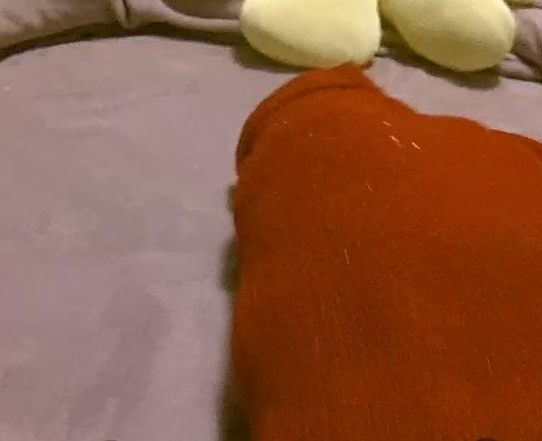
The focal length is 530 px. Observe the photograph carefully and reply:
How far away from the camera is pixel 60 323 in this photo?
0.879ft

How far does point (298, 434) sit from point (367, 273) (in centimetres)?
6.3

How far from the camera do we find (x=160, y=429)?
0.221m

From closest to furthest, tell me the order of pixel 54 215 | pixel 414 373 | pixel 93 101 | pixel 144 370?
pixel 414 373, pixel 144 370, pixel 54 215, pixel 93 101

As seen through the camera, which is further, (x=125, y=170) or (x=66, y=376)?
(x=125, y=170)

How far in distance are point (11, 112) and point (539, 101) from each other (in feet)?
1.957

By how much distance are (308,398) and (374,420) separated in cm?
2.4

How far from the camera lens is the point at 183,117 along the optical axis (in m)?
0.468

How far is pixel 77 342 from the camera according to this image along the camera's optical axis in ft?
0.847

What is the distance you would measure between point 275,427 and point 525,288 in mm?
114

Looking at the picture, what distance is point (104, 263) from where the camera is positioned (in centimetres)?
30.9

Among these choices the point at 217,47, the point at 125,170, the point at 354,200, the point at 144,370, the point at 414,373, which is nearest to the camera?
the point at 414,373

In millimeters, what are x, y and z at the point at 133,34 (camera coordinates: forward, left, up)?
(629, 172, 240)

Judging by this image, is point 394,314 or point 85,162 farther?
point 85,162

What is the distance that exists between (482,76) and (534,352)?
539 millimetres

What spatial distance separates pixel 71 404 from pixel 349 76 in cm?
25.9

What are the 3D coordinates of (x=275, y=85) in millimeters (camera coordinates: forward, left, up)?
(539, -4, 141)

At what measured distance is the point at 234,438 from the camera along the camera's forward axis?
22.0 cm

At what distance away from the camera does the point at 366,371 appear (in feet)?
0.511

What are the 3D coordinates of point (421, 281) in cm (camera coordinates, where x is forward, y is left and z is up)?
(18.1, -5.3, -2.0)

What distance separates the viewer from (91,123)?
1.481ft

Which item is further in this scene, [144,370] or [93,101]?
[93,101]

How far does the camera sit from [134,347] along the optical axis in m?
0.258
